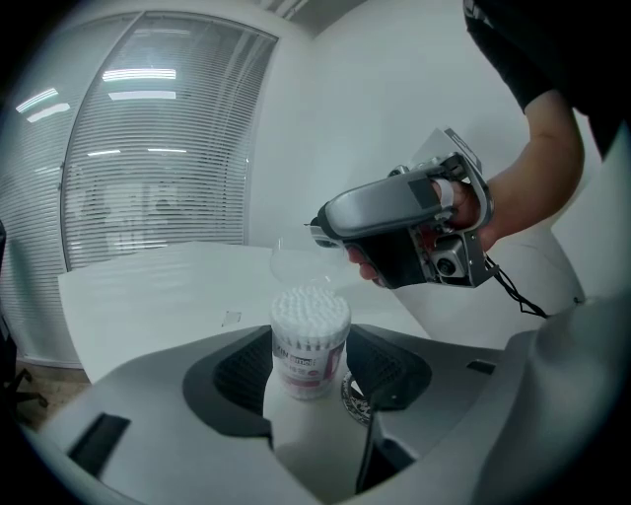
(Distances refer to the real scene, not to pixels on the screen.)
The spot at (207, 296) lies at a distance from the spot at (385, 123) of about 82.3 centimeters.
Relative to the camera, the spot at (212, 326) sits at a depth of 16.0 centimeters.
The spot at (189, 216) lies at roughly 65.3 centimeters from the camera.
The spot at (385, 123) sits 47.4 centimeters from the camera.
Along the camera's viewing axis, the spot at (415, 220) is 7.8 centimeters out.
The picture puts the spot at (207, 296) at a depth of 22.5 centimeters.
